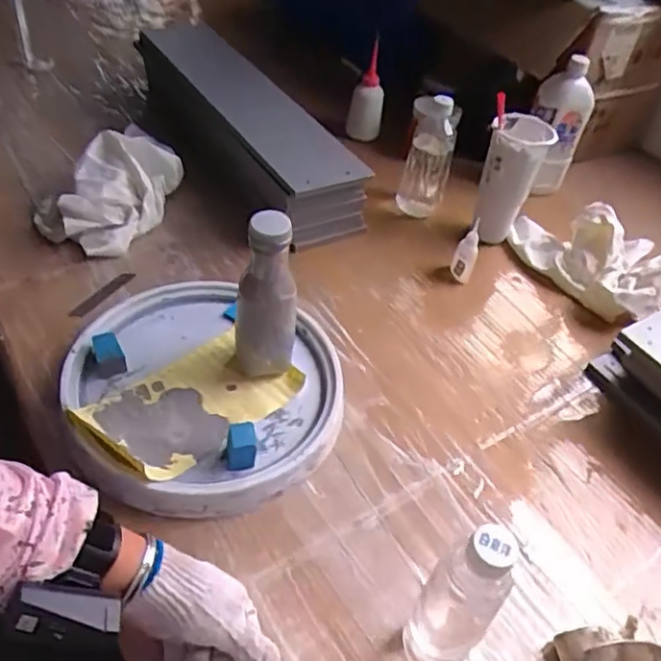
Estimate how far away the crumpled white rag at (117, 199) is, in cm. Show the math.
Endpoints: (146, 133), (54, 243)
True size ≈ 20.6 cm
Size in the image = sqrt((146 - 54)^2 + (243 - 133)^2) = 143 px
Focal length ≈ 630 px
Distance = focal length * true size / size in the image = 630 * 20.6 / 143 = 90.8 cm
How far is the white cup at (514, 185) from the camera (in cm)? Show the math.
Endpoints: (544, 121), (480, 242)
True size ≈ 19.8 cm
Size in the image = sqrt((544 - 480)^2 + (242 - 121)^2) = 137 px
Distance = focal length * true size / size in the image = 630 * 19.8 / 137 = 91.1 cm
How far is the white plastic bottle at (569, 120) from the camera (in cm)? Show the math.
Endpoints: (587, 56), (531, 193)
True size ≈ 23.5 cm
Size in the image = sqrt((587 - 531)^2 + (193 - 56)^2) = 148 px
Distance = focal length * true size / size in the image = 630 * 23.5 / 148 = 100.0 cm
